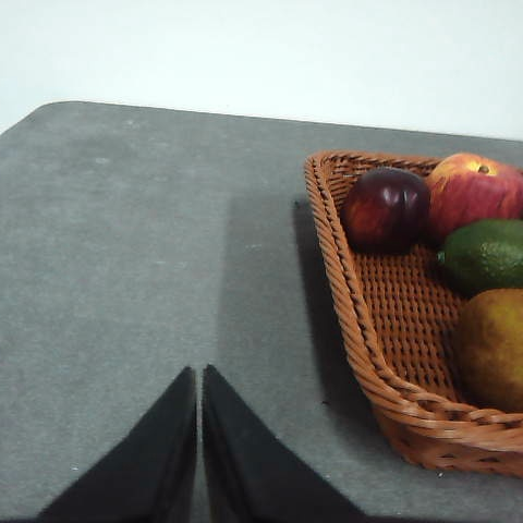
Operator: To nudge the green fruit at column 486, row 255 with the gripper, which way should the gripper head, right or left, from the camera's view?
Options: right | left
Robot: right
Operator: If the robot turns its camera a little to the left, does the red apple at column 473, row 187 move toward the middle of the view?
Options: yes | no
Robot: no
